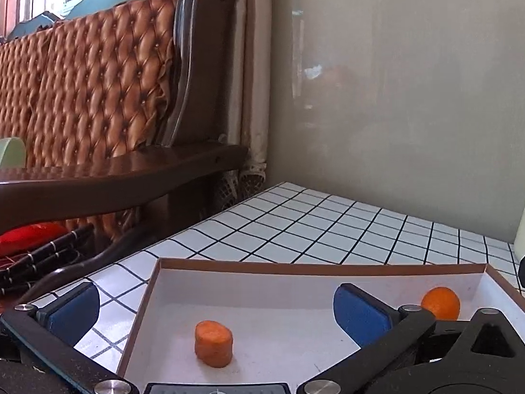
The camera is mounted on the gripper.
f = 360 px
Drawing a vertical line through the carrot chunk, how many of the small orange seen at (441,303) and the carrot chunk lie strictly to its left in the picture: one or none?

None.

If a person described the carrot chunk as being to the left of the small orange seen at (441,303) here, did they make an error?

No.

